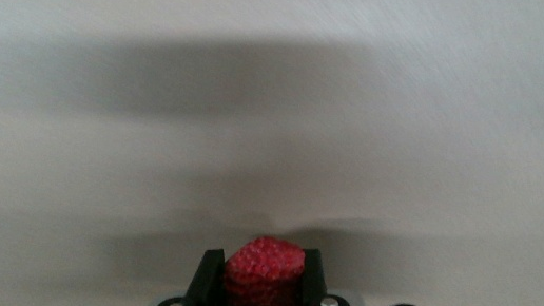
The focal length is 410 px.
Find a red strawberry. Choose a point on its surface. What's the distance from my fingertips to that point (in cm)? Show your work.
Where the fingertips would meet: pixel (262, 271), depth ≈ 16.4 cm
Red strawberry: pixel (261, 274), depth ≈ 13.6 cm
Ahead = object depth - fingertip depth = 13.6 - 16.4 = -2.8 cm
Right of the fingertips ≈ 0.2 cm
Down from the fingertips ≈ -0.9 cm
Total distance = √(ahead² + right² + down²) = √((-2.8)² + 0.2² + (-0.9)²) = 2.9 cm
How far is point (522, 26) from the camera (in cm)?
13.9
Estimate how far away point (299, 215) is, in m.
0.157
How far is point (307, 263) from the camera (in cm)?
14.6
